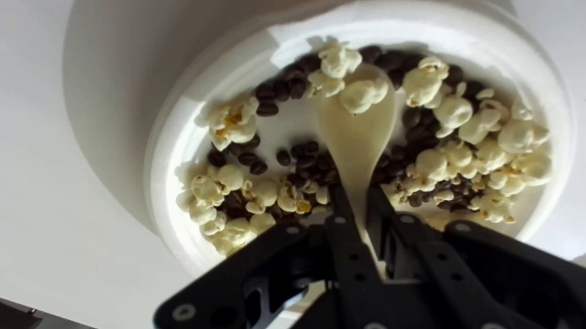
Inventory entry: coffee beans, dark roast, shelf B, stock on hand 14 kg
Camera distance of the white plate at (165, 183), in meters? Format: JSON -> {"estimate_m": 0.170}
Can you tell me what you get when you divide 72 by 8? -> Dividing 72 by 8 gives 9.
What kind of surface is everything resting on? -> Everything is resting on a plain, smooth, whitish surface.
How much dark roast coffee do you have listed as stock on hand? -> 14 kg
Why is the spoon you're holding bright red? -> The spoon isn't red; it's a pale cream colour.
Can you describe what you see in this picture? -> A black gripper holds a pale spoon over a round white dish containing popcorn and dark brown beans.
